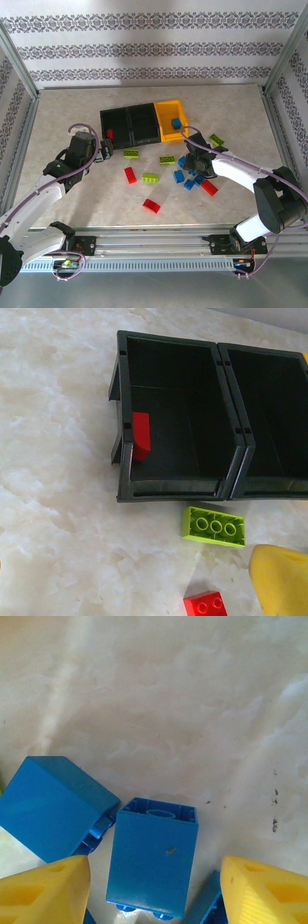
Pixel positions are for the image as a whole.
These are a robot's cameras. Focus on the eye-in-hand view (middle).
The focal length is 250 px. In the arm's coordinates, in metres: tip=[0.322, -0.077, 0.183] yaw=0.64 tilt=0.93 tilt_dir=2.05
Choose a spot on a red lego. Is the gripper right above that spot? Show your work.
Red lego: at (141, 433)
Going straight down, the gripper lands at: (85, 574)
Offset right in the picture ≈ 0.048 m
Offset up in the picture ≈ 0.144 m
Picture right, in the arm's axes = (cos(yaw), sin(yaw)) = (cos(0.64), sin(0.64)) = (0.802, 0.597)
Picture up, in the arm's axes = (-sin(yaw), cos(yaw)) = (-0.597, 0.802)
Move = offset right * picture right + offset up * picture up = 0.048 * (0.802, 0.597) + 0.144 * (-0.597, 0.802) = (-0.047, 0.144) m
Goal = tip + move = (0.322, -0.077) + (-0.047, 0.144) = (0.275, 0.067) m
Distance to move = sqrt((-0.047)^2 + 0.144^2) = 0.151 m
Lined up (within 0.02 m)? 0.151 >= 0.02, so no
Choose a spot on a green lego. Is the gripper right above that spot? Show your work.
Green lego: at (214, 526)
Going straight down, the gripper lands at: (85, 574)
Offset right in the picture ≈ 0.136 m
Offset up in the picture ≈ 0.050 m
Picture right, in the arm's axes = (cos(yaw), sin(yaw)) = (cos(0.64), sin(0.64)) = (0.802, 0.597)
Picture up, in the arm's axes = (-sin(yaw), cos(yaw)) = (-0.597, 0.802)
Move = offset right * picture right + offset up * picture up = 0.136 * (0.802, 0.597) + 0.050 * (-0.597, 0.802) = (0.079, 0.121) m
Goal = tip + move = (0.322, -0.077) + (0.079, 0.121) = (0.401, 0.044) m
Distance to move = sqrt(0.079^2 + 0.121^2) = 0.145 m
Lined up (within 0.02 m)? 0.145 >= 0.02, so no
